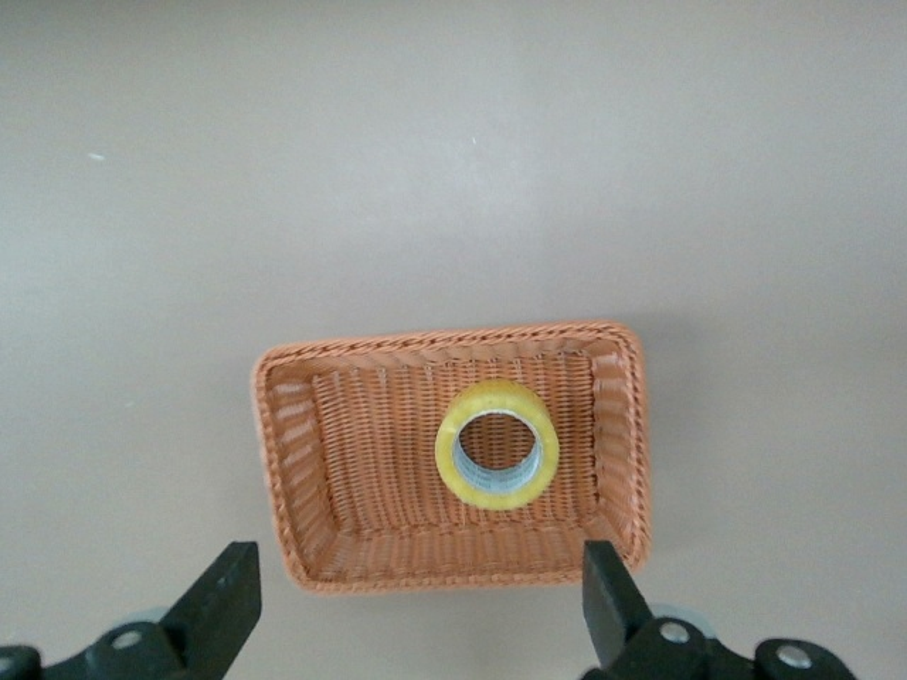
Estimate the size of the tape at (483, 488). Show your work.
Actual size ~ 11.9 cm
Opposite edges: (497, 380), (497, 509)
Size in pixels = 509 - 380 = 129 px
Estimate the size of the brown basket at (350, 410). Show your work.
Actual size ~ 34.4 cm
Opposite edges: (267, 473), (647, 446)
Size in pixels = sqrt((647 - 267)**2 + (473 - 446)**2) = 381 px
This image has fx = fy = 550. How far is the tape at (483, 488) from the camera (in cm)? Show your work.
Distance = focal length * actual size / size in pixels = 550 * 11.9 / 129 = 50.7 cm
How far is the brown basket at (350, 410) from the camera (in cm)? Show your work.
Distance = focal length * actual size / size in pixels = 550 * 34.4 / 381 = 49.7 cm
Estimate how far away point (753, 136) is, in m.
0.488
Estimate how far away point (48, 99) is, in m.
0.512
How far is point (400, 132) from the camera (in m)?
0.502
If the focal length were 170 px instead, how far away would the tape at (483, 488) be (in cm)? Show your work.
Distance = focal length * actual size / size in pixels = 170 * 11.9 / 129 = 15.7 cm
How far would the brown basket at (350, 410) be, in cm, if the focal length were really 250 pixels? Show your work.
Distance = focal length * actual size / size in pixels = 250 * 34.4 / 381 = 22.6 cm
